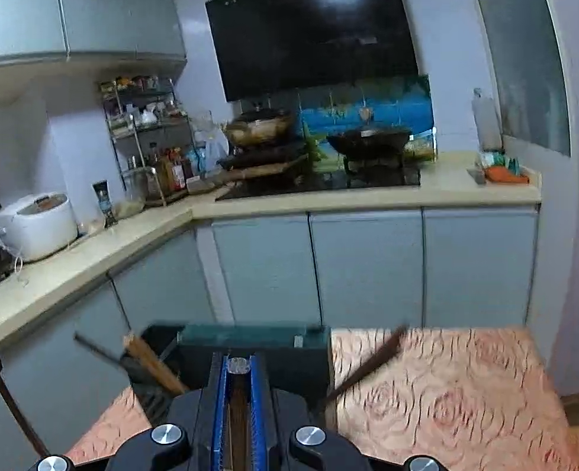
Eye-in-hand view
Which sits further from the lens, the table at (447, 409) or pixel (304, 327)? Reply in plain English. Write "not visible" for anything that's not in the picture. That would be the table at (447, 409).
